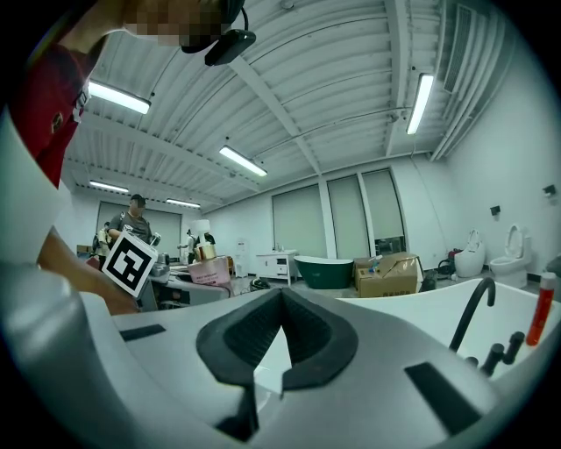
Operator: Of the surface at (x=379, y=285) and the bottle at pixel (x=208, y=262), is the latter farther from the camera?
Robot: no
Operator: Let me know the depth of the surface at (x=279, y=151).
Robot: The camera is 2.69 metres from the surface at (x=279, y=151).
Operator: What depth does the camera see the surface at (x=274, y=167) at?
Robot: It's 3.28 metres away.
